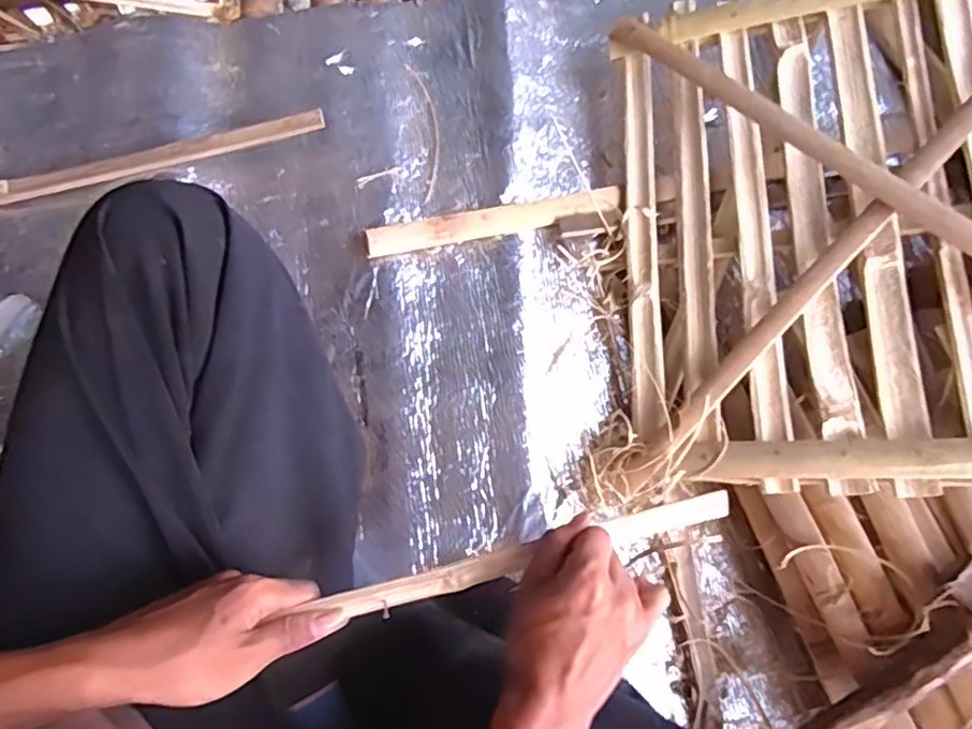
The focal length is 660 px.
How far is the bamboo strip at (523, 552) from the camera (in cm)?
44.1
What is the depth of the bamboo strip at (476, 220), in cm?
64.5
